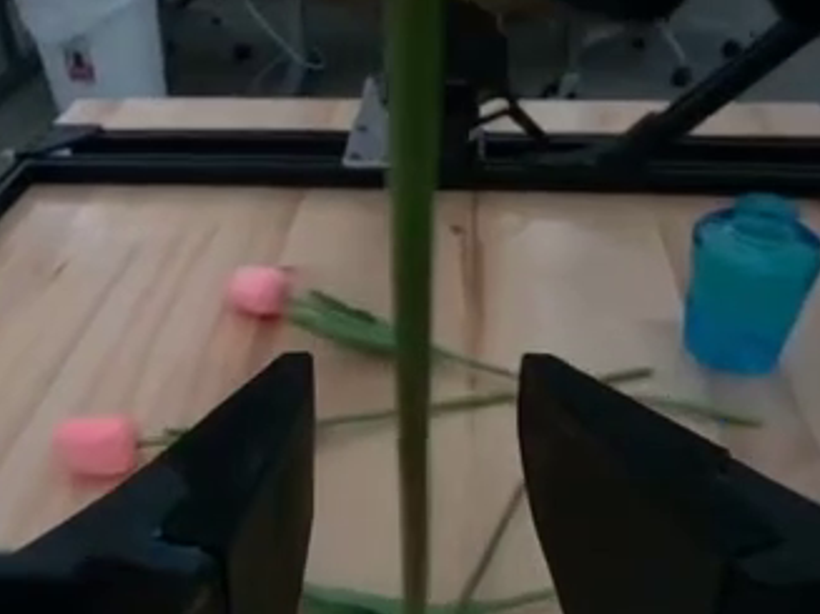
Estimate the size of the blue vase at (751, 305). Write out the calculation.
Real size ≈ 10.3 cm
Edges: (744, 372), (764, 197)
Apparent size = sqrt((764 - 744)^2 + (372 - 197)^2) = 176 px
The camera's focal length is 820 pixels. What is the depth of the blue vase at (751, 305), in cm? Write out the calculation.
Distance = focal length * real size / apparent size = 820 * 10.3 / 176 = 48.0 cm
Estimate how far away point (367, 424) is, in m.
0.456
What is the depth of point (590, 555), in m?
0.083
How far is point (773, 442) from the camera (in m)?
0.429
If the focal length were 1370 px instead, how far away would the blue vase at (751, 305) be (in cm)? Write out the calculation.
Distance = focal length * real size / apparent size = 1370 * 10.3 / 176 = 80.2 cm
